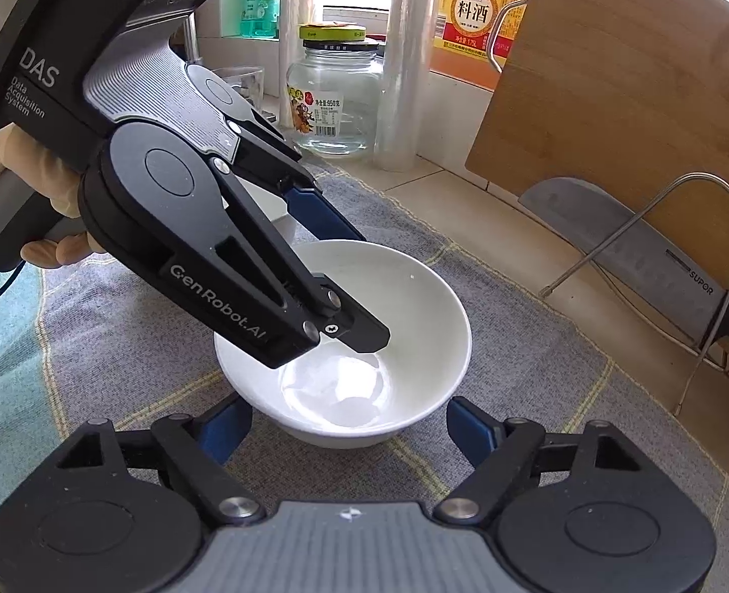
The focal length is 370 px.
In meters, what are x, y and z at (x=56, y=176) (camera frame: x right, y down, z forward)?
(-0.098, -0.040, 0.085)

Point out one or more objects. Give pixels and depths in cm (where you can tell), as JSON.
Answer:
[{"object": "glass jar", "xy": [336, 103]}, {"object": "white bowl", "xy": [414, 319], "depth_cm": 17.6}, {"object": "grey checked mat", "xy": [112, 344], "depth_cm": 19.5}]

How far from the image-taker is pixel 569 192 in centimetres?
23.2

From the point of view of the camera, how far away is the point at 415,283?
0.18m

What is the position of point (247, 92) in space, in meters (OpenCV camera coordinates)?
(-0.120, -0.216, 0.339)

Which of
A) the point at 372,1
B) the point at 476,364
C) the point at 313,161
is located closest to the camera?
the point at 476,364

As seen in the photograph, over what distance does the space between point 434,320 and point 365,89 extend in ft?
0.96

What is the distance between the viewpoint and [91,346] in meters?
0.19

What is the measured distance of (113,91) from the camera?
0.265ft

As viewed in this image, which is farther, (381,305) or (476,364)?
(476,364)

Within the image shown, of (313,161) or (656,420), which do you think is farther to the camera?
(313,161)

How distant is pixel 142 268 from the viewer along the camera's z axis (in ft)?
0.27

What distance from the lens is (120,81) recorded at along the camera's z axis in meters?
0.09

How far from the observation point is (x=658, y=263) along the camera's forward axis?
0.20 meters

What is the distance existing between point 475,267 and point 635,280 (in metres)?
0.12

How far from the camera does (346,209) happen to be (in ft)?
1.04

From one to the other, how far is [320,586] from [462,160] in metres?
0.41

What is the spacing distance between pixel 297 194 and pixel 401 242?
122mm
